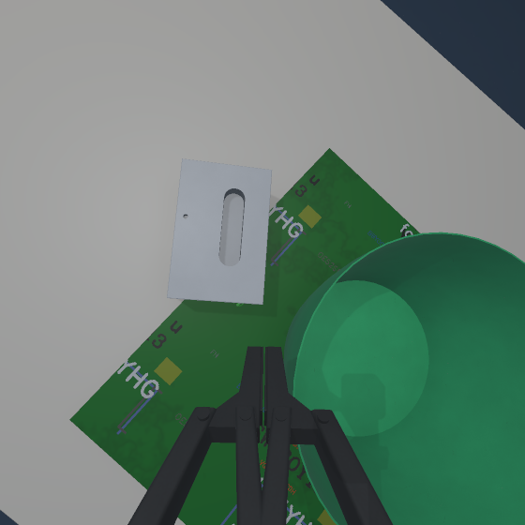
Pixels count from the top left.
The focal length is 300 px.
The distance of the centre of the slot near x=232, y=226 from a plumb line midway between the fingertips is 3.6in.
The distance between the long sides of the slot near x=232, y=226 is 0.8in.
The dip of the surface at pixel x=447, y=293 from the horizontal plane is 79 deg.
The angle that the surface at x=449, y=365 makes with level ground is 78 deg.
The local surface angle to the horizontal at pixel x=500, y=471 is 81 deg.
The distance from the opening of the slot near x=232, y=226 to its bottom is 0.6in.
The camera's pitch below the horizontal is 80 deg.
